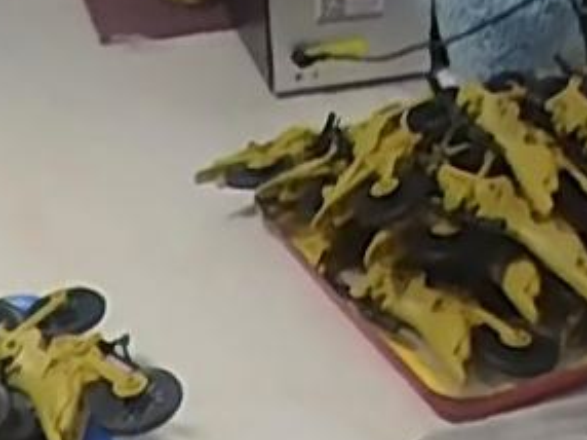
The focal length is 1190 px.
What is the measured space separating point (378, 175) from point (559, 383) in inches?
5.50

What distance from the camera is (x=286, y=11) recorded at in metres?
0.808

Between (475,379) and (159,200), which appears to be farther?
(159,200)

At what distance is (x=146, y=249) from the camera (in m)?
0.713

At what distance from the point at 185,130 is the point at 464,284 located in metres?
0.303

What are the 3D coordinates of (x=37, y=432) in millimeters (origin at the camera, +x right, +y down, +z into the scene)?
(-103, 85, 483)

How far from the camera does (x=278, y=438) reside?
1.781 ft

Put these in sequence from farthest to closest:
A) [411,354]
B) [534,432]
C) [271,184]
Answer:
[271,184]
[411,354]
[534,432]

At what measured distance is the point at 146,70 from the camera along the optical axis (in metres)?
0.886

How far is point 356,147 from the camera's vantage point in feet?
2.172

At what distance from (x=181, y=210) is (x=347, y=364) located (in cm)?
20.4

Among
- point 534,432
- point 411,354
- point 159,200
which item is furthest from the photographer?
point 159,200

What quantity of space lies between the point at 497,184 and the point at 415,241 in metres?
0.050

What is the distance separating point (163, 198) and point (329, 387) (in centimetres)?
23.6

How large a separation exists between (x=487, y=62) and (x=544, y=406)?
346 mm

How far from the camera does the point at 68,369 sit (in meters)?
0.513

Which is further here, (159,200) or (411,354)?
(159,200)

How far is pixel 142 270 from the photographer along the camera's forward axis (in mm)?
698

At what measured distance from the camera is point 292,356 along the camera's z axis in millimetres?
595

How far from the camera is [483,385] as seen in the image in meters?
0.547

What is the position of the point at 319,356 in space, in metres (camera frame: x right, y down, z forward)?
(0.013, 0.067, 0.591)

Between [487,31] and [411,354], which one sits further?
[487,31]

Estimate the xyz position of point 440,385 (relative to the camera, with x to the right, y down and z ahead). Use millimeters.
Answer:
(68, 76, 557)
